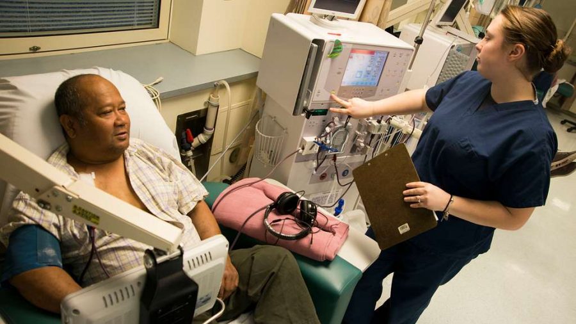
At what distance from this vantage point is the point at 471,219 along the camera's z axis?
133 cm

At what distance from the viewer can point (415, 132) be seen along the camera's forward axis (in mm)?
1918

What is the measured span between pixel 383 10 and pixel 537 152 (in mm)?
1228

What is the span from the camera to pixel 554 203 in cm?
370

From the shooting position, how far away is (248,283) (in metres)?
1.36

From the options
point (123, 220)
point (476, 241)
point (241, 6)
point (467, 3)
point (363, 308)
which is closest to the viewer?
point (123, 220)

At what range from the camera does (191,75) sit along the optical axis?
1.93m

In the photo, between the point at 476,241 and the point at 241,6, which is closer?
the point at 476,241

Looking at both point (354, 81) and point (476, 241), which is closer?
point (476, 241)

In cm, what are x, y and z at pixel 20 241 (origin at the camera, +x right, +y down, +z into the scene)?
(-67, 20, 102)

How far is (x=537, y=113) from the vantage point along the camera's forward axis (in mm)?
1262

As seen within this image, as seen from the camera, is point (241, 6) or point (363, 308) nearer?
point (363, 308)

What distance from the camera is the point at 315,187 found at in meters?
2.11

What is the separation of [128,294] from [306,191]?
132 cm

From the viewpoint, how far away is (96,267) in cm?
118

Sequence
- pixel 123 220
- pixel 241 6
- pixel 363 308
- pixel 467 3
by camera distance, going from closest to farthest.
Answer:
pixel 123 220 < pixel 363 308 < pixel 241 6 < pixel 467 3

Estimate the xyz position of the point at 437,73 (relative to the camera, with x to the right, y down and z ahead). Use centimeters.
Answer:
(87, -51, 237)

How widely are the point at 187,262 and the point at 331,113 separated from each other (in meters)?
1.10

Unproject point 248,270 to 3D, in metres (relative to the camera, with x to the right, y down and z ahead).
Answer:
(-0.13, 0.37, 1.38)

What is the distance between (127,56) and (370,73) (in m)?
1.15

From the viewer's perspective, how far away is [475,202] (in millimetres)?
1318

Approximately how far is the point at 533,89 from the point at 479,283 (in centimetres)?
162

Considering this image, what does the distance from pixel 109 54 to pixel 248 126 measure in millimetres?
780
